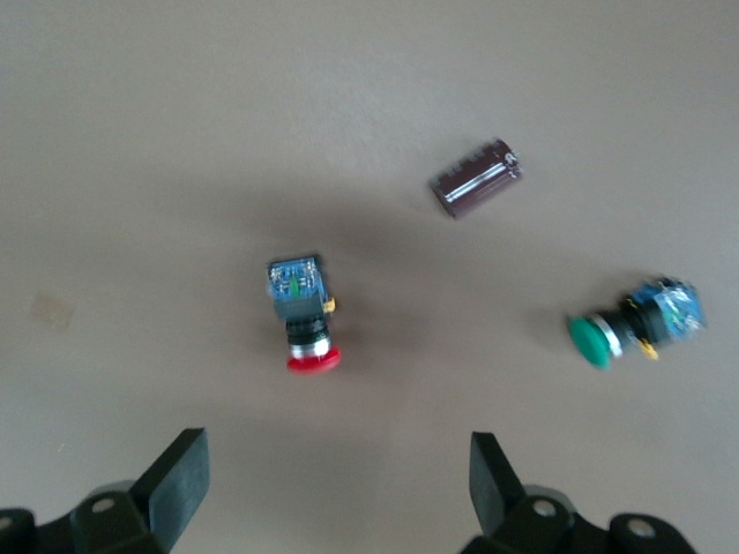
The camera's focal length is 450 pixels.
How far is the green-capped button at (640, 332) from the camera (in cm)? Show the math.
Actual span ≈ 4.6 cm
Edges: (625, 297), (652, 358)
Apparent span = sqrt((652 - 625)^2 + (358 - 297)^2) = 67 px
Depth = focal length * actual span / apparent span = 450 * 4.6 / 67 = 30.9 cm
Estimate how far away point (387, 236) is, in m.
0.312
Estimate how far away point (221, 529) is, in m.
0.374
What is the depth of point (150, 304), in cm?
32.5
